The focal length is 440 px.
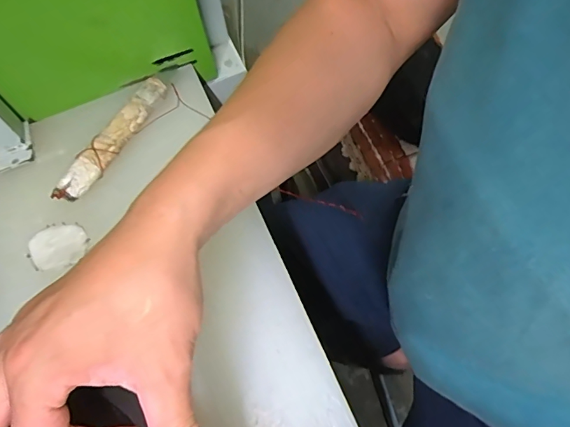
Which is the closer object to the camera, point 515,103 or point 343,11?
point 515,103

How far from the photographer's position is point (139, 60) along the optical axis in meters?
0.438

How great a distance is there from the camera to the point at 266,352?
324 mm

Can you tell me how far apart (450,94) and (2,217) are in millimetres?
375

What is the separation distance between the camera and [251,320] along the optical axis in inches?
12.91

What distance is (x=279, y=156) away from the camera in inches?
11.00

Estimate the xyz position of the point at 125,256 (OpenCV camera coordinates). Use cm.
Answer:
(-7.7, 2.1, 21.3)

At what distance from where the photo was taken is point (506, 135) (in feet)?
0.747

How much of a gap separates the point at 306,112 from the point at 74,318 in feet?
0.590

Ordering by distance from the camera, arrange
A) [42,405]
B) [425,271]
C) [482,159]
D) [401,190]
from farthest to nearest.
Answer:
1. [401,190]
2. [425,271]
3. [482,159]
4. [42,405]

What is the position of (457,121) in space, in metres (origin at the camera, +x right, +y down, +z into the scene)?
(0.101, -0.054, 0.260)

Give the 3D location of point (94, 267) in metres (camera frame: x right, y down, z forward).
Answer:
(-0.090, 0.025, 0.210)

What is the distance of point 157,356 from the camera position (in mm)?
210

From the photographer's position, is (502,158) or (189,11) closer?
(502,158)

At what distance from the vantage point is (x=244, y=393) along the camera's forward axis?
31.4 centimetres

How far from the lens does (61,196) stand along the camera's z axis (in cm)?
38.8

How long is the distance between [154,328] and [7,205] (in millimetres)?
269

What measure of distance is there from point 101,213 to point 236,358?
175mm

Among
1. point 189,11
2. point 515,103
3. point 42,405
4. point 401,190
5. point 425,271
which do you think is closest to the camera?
point 42,405

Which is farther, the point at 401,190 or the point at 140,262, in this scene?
the point at 401,190

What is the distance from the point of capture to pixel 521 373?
281 millimetres

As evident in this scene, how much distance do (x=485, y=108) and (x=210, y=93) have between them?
32.0 cm

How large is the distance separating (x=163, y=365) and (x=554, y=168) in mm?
206
